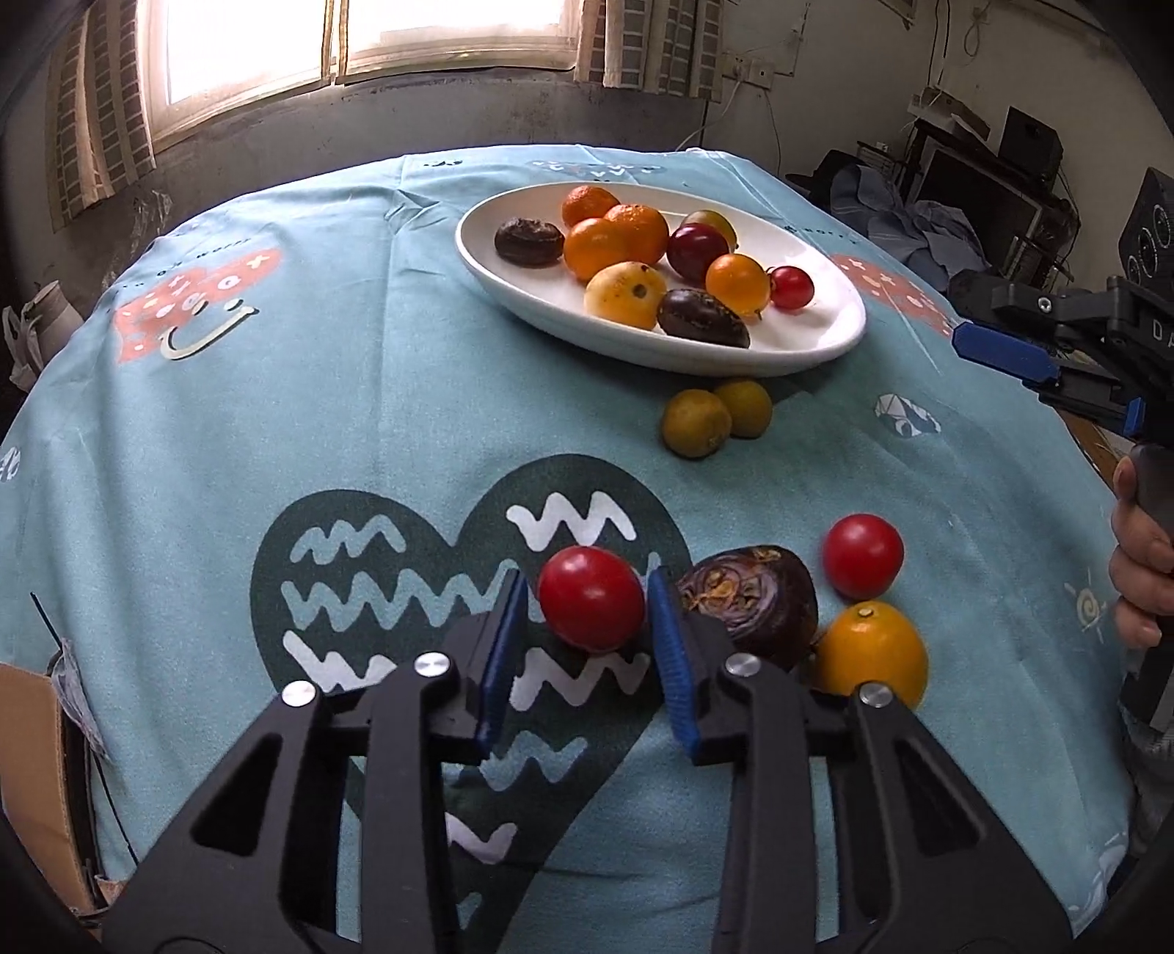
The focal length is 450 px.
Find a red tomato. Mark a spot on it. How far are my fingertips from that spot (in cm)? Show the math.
Where the fingertips would meet: pixel (585, 583), depth: about 13.1 cm
Red tomato: pixel (588, 594), depth: about 11.2 cm
Forward = object depth - fingertip depth = 11.2 - 13.1 = -1.9 cm
Right of the fingertips: about 0.1 cm
Down from the fingertips: about -0.2 cm
Total distance = sqrt(forward^2 + right^2 + down^2) = sqrt((-1.9)^2 + 0.1^2 + (-0.2)^2) = 1.9 cm
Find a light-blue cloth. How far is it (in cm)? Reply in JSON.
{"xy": [271, 505], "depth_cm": 13.6}
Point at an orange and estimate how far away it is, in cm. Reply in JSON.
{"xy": [870, 643], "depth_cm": 9.7}
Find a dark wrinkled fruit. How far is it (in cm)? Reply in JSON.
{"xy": [760, 591], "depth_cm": 11.6}
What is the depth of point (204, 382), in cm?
16.7
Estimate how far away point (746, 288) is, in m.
0.224
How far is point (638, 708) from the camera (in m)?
0.112
